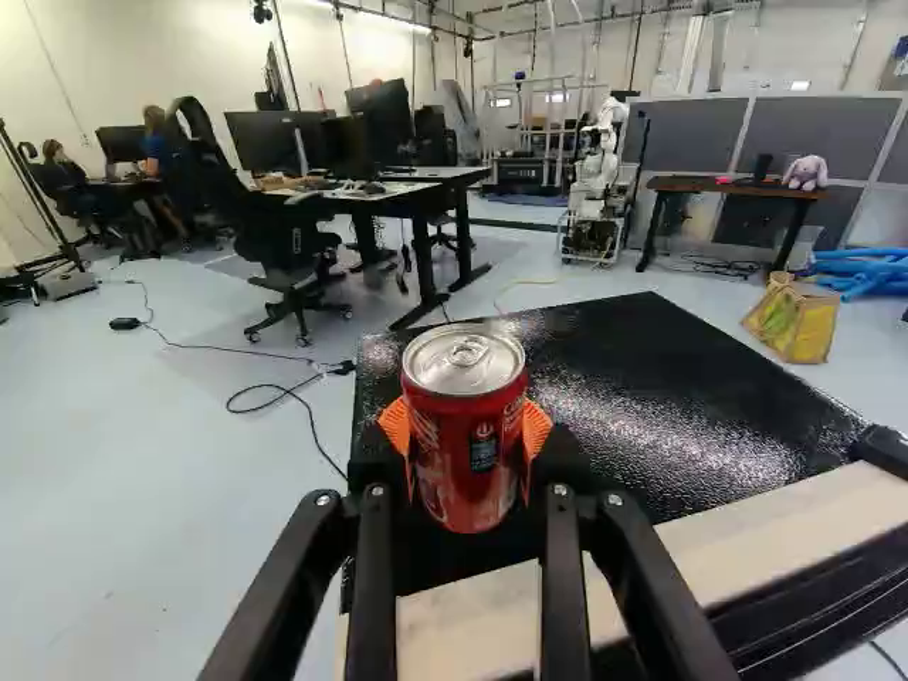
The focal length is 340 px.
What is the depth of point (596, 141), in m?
2.390
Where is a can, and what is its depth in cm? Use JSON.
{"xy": [466, 460], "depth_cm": 15.2}
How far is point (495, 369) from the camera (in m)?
0.150
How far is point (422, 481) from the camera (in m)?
0.173
